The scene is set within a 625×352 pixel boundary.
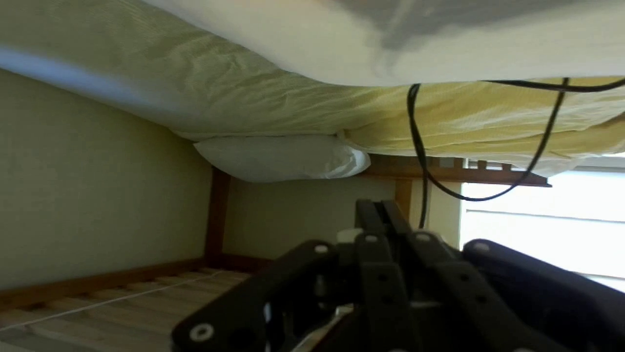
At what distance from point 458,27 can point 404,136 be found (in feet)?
2.798

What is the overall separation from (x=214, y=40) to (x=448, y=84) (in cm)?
46.9

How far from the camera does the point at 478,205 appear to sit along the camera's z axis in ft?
5.100

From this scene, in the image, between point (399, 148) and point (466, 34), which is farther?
point (399, 148)

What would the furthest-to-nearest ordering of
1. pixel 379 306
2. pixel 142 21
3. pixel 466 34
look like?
pixel 142 21 → pixel 466 34 → pixel 379 306

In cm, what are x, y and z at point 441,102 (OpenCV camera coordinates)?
(29.5, -17.7, 83.9)

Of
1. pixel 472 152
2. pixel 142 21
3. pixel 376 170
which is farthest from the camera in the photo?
pixel 376 170

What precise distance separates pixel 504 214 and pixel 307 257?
1631 mm

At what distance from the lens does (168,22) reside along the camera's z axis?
1.961 ft

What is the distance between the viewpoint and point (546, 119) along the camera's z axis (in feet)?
2.669

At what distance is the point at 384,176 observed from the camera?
1573 millimetres

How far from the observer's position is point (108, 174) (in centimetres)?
120.9

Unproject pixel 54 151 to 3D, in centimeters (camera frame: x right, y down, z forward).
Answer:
(-76.1, -7.8, 104.8)

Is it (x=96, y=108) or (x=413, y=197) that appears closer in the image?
(x=96, y=108)

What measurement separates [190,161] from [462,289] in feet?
5.182

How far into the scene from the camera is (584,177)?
146.9 centimetres

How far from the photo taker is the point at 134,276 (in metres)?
1.326

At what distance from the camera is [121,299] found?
110.3cm

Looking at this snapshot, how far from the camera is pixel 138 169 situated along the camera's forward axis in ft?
4.321

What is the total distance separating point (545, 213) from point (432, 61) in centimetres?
154.6

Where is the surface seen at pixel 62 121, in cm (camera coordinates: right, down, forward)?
(-74.5, -16.7, 105.9)

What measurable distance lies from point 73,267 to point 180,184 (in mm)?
507

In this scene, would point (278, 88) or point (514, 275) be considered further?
point (278, 88)
